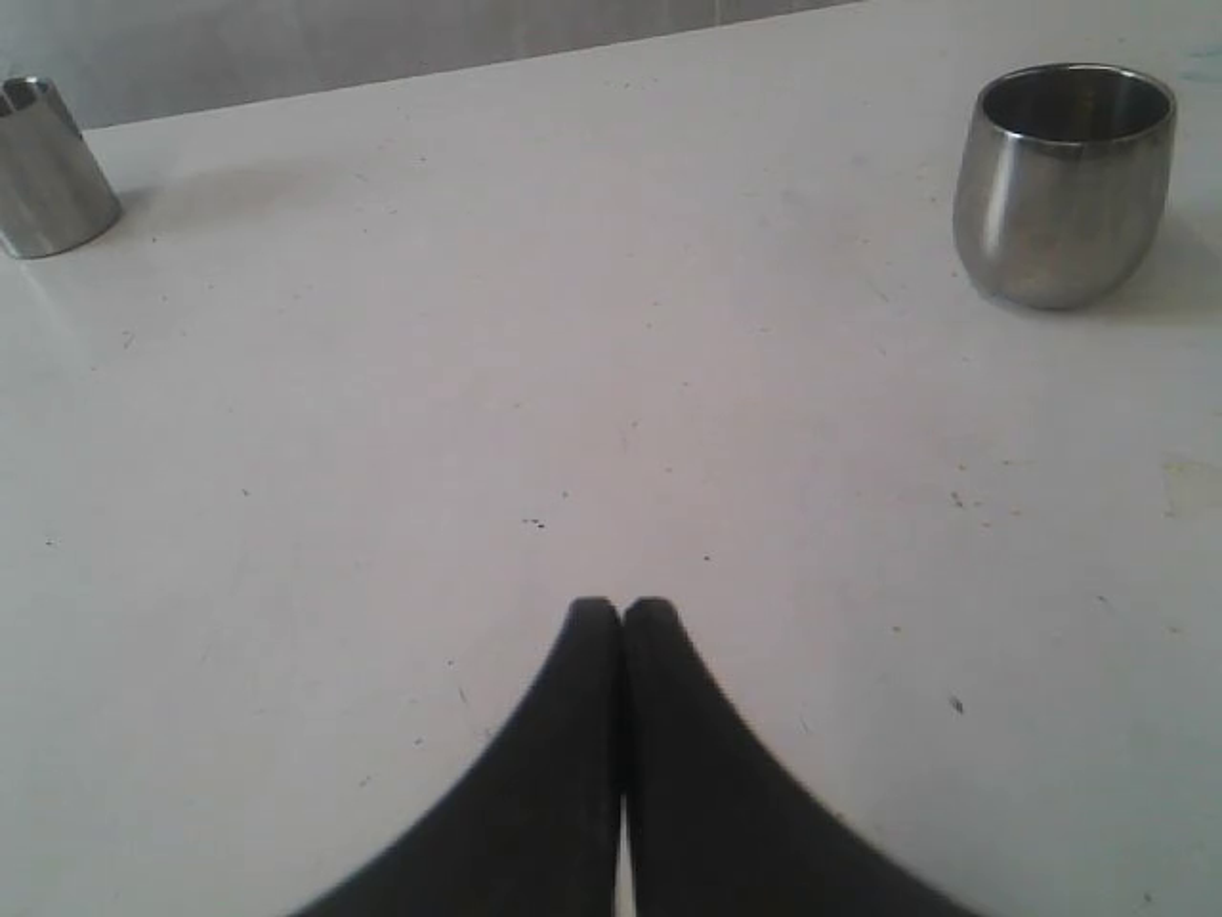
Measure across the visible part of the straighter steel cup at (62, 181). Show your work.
Real span: about 8.4 cm
Opposite edges: (62, 100), (62, 253)
Span in the image = 253 - 100 = 153 px
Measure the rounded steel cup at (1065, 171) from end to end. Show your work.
Real span: about 9.7 cm
Opposite edges: (1040, 309), (1085, 64)
Span in the image = sqrt((1085 - 1040)^2 + (309 - 64)^2) = 249 px
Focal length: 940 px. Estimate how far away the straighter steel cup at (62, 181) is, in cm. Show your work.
Distance = focal length * real span / span in the image = 940 * 8.4 / 153 = 51.6 cm
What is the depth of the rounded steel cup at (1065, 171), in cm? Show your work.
Distance = focal length * real span / span in the image = 940 * 9.7 / 249 = 36.6 cm
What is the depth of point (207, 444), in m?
0.38
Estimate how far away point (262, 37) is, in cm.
75.2
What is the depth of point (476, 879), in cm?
6.3
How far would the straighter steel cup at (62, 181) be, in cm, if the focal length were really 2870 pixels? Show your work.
Distance = focal length * real span / span in the image = 2870 * 8.4 / 153 = 157.6 cm
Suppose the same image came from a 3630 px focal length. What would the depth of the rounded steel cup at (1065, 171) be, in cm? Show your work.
Distance = focal length * real span / span in the image = 3630 * 9.7 / 249 = 141.4 cm
